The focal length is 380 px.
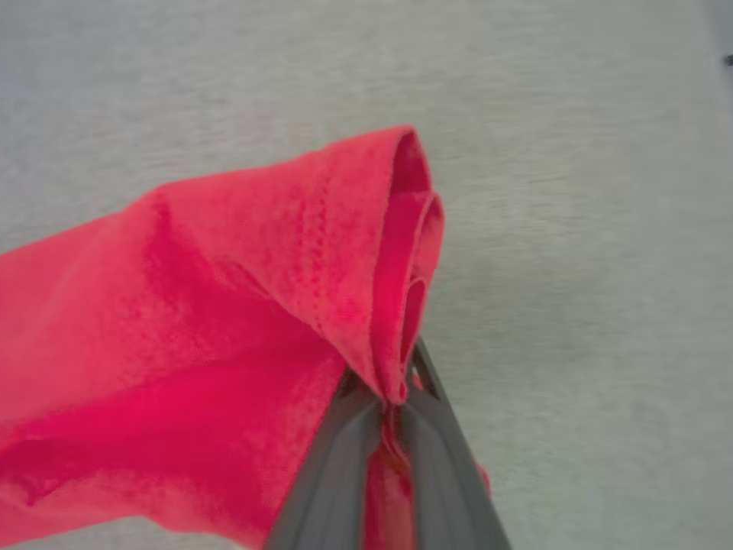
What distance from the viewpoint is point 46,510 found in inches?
6.82

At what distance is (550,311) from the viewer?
0.595ft

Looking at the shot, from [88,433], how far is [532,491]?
0.673 ft

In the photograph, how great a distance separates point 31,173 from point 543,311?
0.880 feet

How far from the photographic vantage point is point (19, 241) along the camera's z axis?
189 mm

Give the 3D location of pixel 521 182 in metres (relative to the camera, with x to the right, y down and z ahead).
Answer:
(0.081, -0.048, 0.192)

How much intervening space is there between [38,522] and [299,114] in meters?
0.235

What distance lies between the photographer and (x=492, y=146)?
0.641 ft

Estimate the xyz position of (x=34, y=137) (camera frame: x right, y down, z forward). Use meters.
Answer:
(-0.174, -0.072, 0.198)

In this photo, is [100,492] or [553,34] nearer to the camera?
[100,492]

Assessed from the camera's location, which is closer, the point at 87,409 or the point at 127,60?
the point at 87,409

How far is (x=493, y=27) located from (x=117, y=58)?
0.211 metres

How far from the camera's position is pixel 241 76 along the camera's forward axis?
0.203 meters

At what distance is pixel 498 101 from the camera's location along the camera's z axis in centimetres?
20.1

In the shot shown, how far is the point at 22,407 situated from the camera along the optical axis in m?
0.168

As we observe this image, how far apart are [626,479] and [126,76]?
1.101 ft

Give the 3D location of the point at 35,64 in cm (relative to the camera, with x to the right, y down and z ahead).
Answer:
(-18.4, -11.7, 20.8)

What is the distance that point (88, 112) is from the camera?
0.200 metres

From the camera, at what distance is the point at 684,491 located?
179mm

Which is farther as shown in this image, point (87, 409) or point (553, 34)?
point (553, 34)

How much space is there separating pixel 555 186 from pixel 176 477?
226 millimetres
